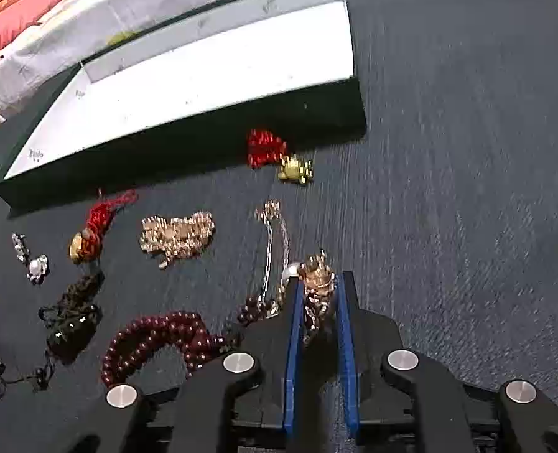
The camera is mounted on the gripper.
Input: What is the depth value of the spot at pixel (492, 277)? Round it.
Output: Close to 5 in.
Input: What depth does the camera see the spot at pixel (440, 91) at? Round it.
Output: Roughly 8 in from the viewpoint.
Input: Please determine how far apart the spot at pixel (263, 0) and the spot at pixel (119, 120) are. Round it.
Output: It comes to 7 in.
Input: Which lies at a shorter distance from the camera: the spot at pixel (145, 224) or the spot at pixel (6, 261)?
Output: The spot at pixel (145, 224) is nearer.
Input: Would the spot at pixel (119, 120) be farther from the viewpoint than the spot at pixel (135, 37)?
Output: no
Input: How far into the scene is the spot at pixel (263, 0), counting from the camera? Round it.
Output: Roughly 13 in.
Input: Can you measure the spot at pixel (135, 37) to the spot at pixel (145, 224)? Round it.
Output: Estimated: 11 in.
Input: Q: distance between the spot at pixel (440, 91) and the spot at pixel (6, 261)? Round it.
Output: Roughly 14 in.
